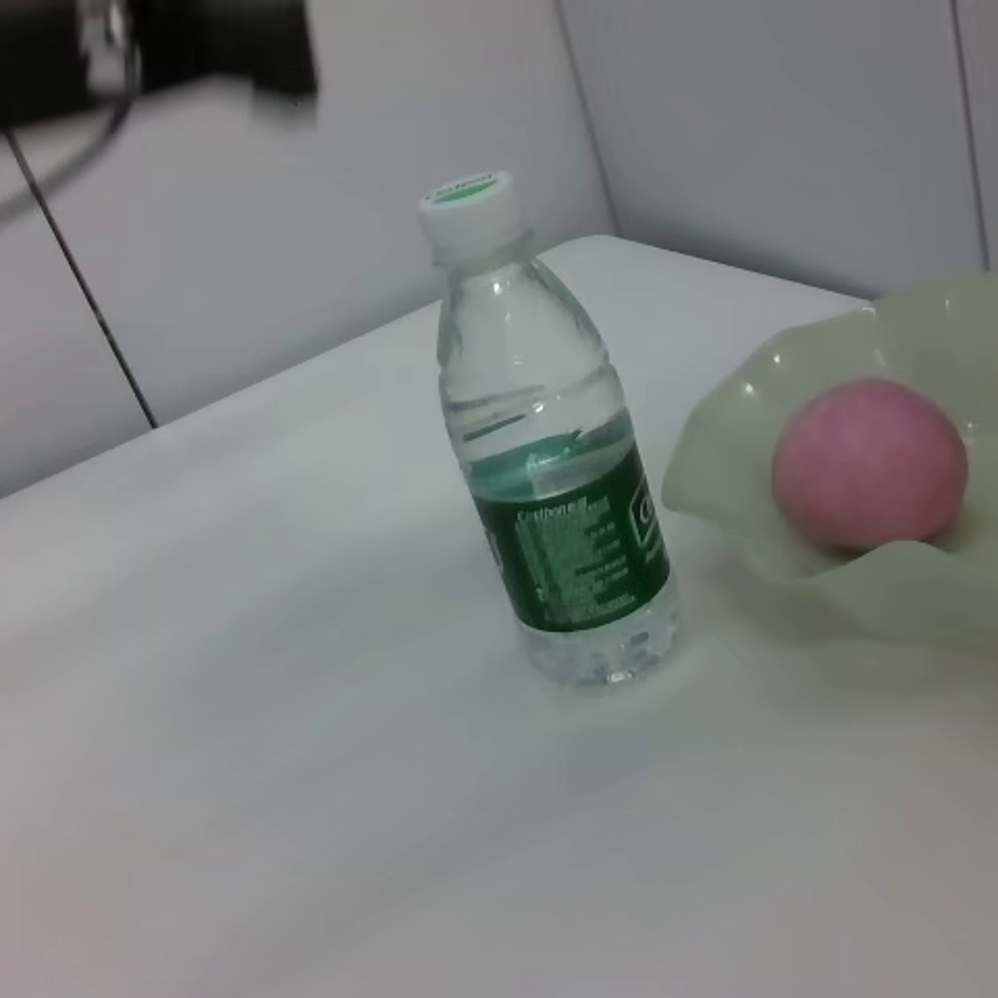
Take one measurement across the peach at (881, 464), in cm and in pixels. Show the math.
True span ≈ 6.5 cm
Edges: (774, 464), (965, 464)
Span in pixels = 965 - 774 = 191 px
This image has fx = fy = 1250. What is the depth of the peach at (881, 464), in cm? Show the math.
Depth = focal length * true span / span in pixels = 1250 * 6.5 / 191 = 42.5 cm
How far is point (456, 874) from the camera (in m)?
0.388
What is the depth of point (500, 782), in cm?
41.9
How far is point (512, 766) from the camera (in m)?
0.424
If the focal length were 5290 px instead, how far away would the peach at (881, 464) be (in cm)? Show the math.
Depth = focal length * true span / span in pixels = 5290 * 6.5 / 191 = 180.0 cm
